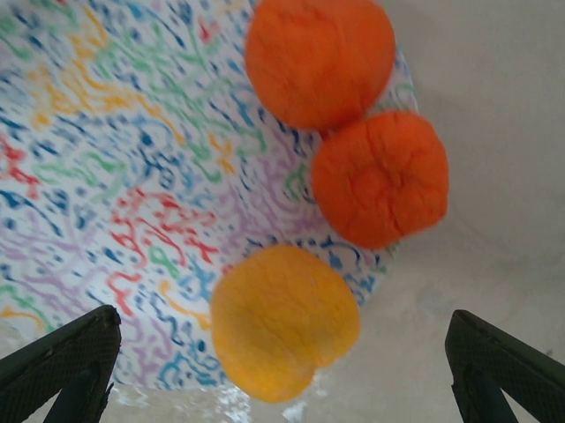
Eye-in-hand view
1. From where the camera stands, is the round multicoloured speckled plate at x=106, y=176 or the round yellow-orange fruit at x=284, y=322 closer?
round yellow-orange fruit
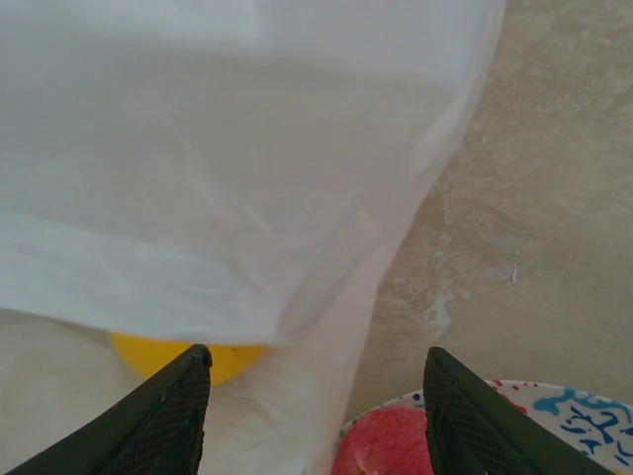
2. From where the camera stands, is the pink-red fruit at x=386, y=445 or the spot at pixel x=247, y=384 closer?
pink-red fruit at x=386, y=445
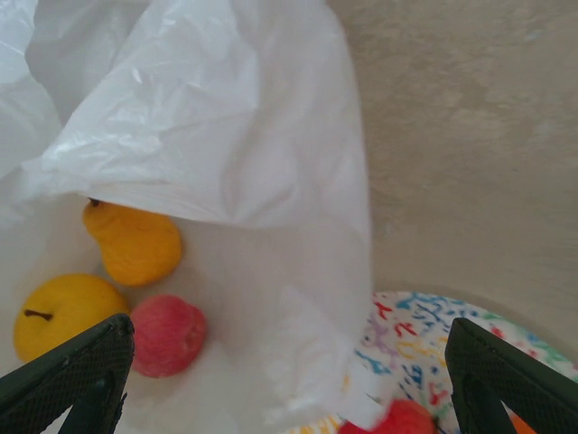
3. From where the camera stands, is the plastic bag at x=226, y=136 or the yellow fruit at x=59, y=312 closer?
plastic bag
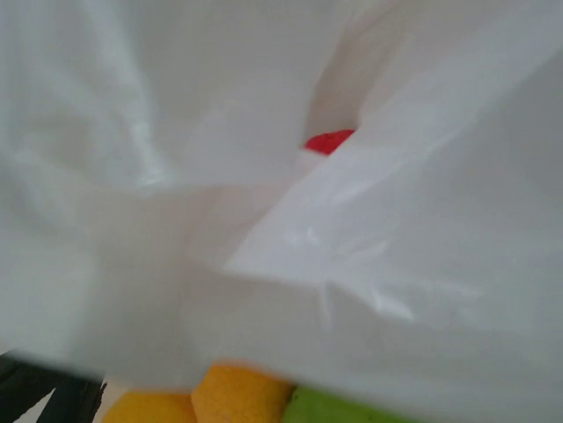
4. From where the camera stands, is the spot at pixel x=235, y=108 or the spot at pixel x=526, y=315 closer?
spot at pixel x=526, y=315
